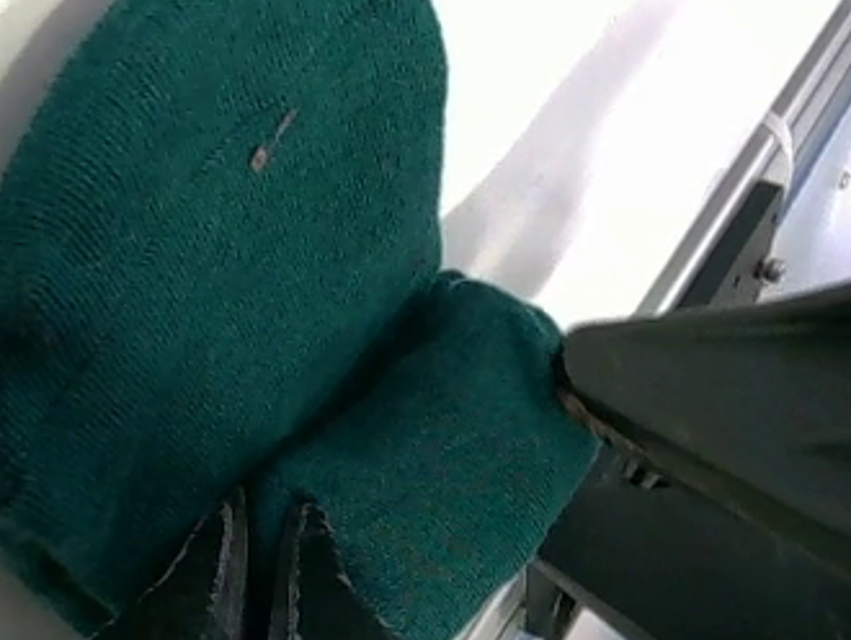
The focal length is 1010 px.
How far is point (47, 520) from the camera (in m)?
0.113
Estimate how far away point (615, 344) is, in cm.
14.9
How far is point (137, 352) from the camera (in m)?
0.114
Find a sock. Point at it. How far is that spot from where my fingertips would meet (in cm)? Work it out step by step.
Where the fingertips would meet: at (273, 521), depth: about 14.9 cm
Sock: at (447, 470), depth: about 15.1 cm
Forward = object depth - fingertip depth = 15.1 - 14.9 = 0.2 cm
Right of the fingertips: about 2.6 cm
Down from the fingertips: about -0.7 cm
Straight-line distance = sqrt(forward^2 + right^2 + down^2) = sqrt(0.2^2 + 2.6^2 + (-0.7)^2) = 2.7 cm
